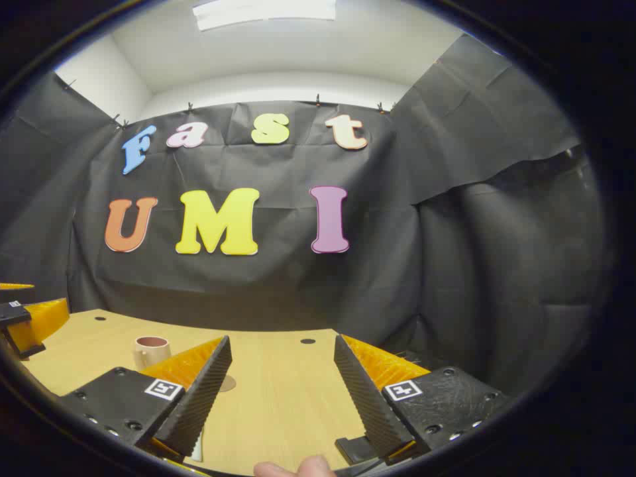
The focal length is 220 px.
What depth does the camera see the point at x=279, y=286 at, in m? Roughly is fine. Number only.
0.78
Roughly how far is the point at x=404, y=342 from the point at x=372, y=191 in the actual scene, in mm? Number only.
774
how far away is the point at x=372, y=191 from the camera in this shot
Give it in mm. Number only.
920
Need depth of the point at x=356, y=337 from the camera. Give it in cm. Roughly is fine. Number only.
79
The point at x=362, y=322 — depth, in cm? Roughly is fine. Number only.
80
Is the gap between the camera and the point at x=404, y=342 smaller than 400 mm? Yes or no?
No.
